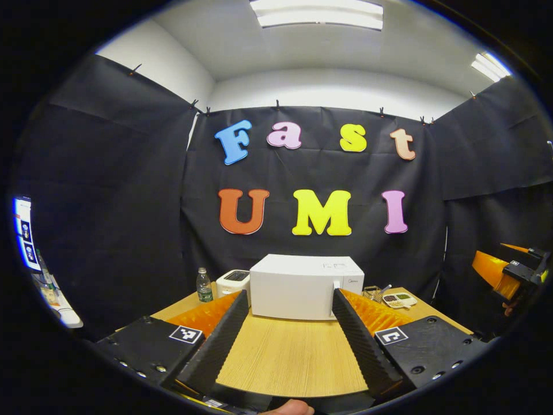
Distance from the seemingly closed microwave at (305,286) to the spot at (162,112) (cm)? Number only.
133.8
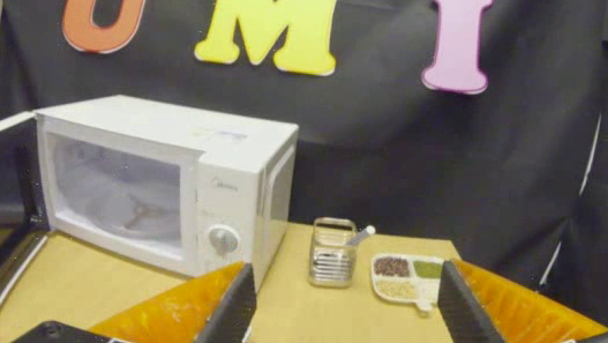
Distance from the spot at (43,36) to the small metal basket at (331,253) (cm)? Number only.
97.8
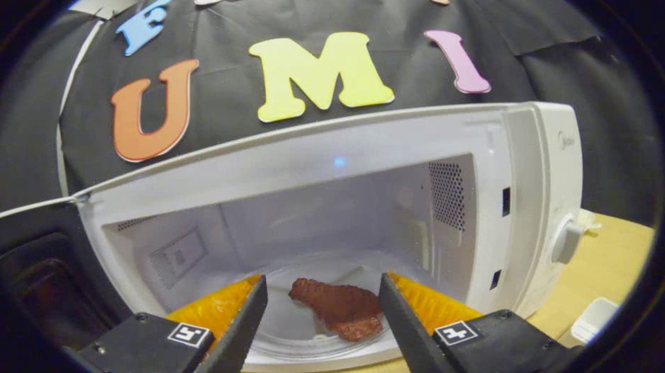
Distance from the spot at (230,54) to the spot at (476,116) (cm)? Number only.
59.2
